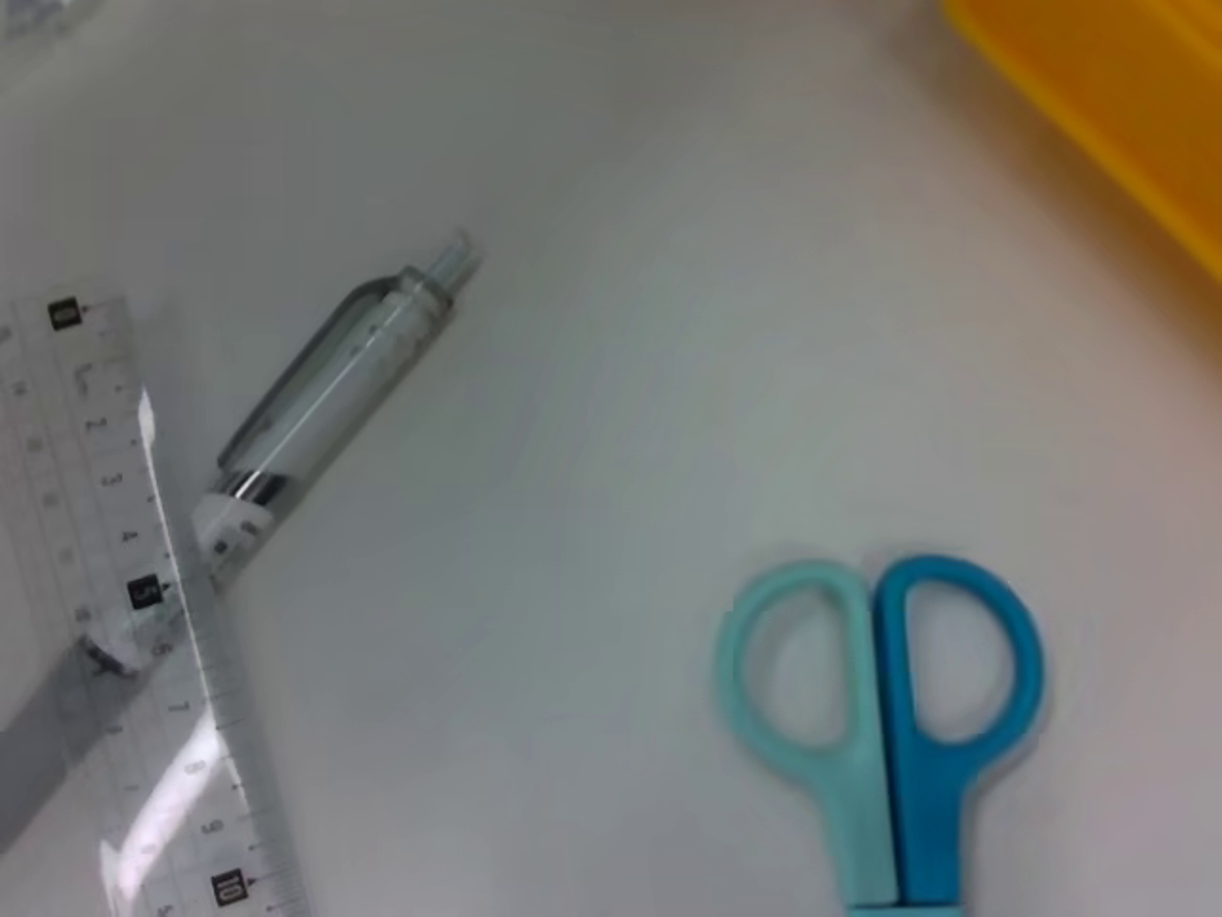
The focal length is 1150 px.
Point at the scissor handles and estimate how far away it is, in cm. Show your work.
Pixel: (890, 669)
Opposite edges: (888, 734), (1031, 721)
Size in the image = √((1031 − 888)² + (734 − 721)²) = 144 px
Physical size ≈ 2.3 cm
Distance from the camera = focal length × physical size ÷ size in the image = 1150 × 2.3 ÷ 144 = 18.4 cm
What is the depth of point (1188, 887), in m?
0.182
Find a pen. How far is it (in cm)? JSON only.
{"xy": [325, 409], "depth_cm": 20.2}
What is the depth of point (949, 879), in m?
0.177
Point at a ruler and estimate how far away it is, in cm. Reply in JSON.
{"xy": [163, 765], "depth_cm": 19.2}
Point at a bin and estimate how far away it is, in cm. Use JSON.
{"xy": [1127, 98], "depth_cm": 17.1}
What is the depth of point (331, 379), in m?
0.203
